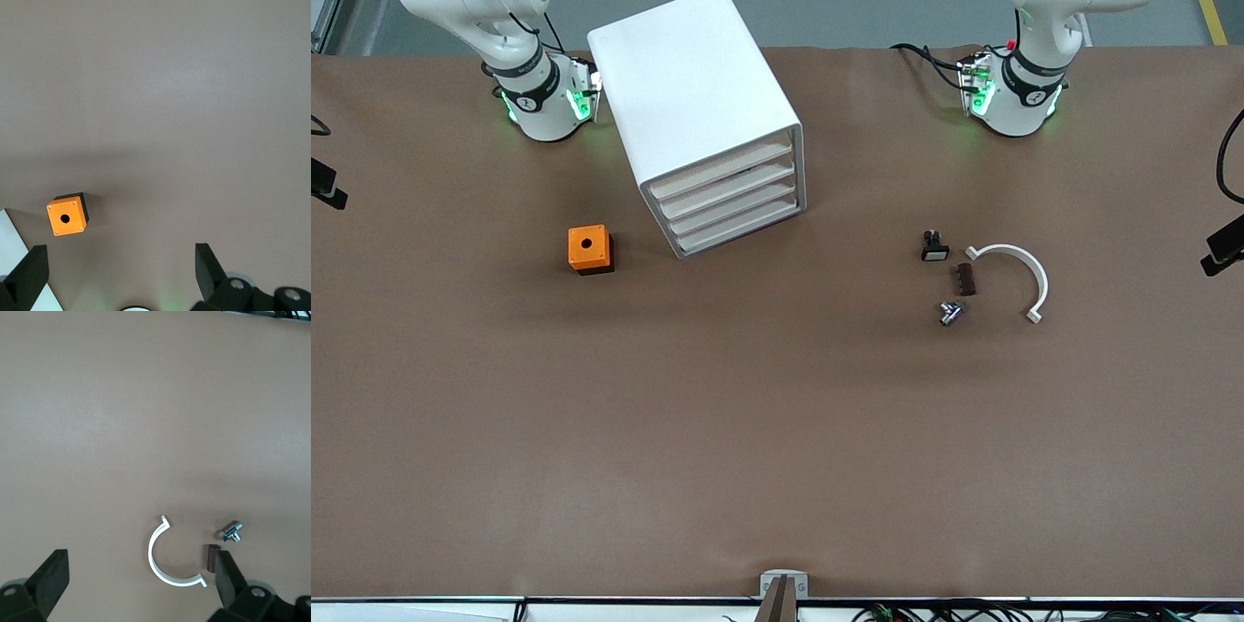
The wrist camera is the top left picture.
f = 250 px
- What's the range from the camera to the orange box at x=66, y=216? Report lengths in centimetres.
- Approximately 57.4 centimetres.
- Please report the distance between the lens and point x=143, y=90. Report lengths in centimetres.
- Approximately 57.8 centimetres.
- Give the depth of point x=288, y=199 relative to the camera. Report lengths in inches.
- Approximately 25.1 inches.
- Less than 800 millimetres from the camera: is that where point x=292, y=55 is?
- Yes.
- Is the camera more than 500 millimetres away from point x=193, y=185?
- Yes.
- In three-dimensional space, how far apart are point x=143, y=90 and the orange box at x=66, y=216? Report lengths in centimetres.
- Approximately 34.6 centimetres.
